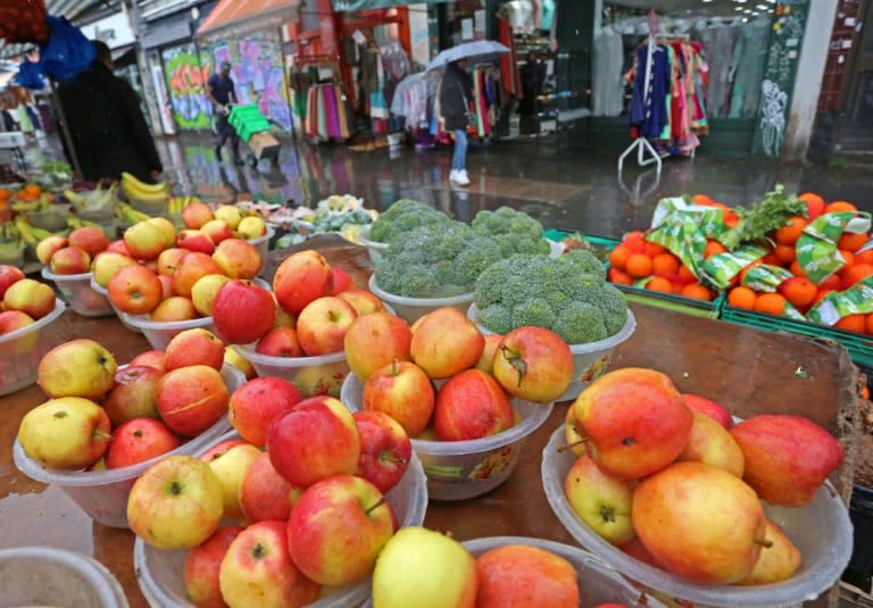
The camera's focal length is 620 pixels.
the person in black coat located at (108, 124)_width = 0.49 m
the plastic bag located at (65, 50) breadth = 0.37 m
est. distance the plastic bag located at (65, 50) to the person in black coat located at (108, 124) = 0.49 m
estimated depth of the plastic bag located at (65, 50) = 3.66 m
